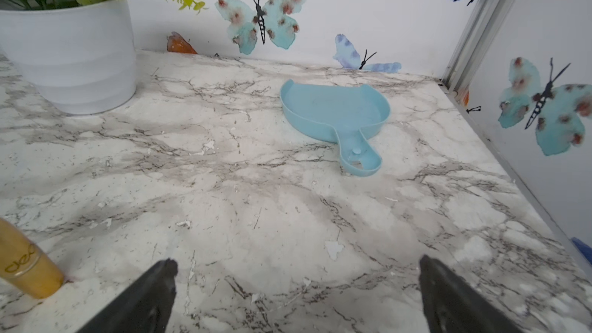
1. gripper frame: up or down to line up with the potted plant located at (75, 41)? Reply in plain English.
In the gripper frame, the vertical direction toward the potted plant located at (75, 41) is up.
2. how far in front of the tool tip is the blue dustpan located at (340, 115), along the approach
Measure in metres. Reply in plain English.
The approach-axis offset between the TCP and the blue dustpan located at (340, 115) is 0.238 metres.
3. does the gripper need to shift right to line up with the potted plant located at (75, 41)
No
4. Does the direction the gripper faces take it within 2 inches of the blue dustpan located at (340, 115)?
No
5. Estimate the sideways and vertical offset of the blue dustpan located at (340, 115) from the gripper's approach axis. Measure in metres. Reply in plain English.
To line the gripper up with the blue dustpan located at (340, 115) in its own frame, it should move 0.061 metres to the right and 0.040 metres down.
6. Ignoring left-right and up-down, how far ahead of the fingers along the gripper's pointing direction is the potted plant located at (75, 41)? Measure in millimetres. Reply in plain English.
Projected onto the approach axis, the distance from the fingertips to the potted plant located at (75, 41) comes to 191 millimetres.
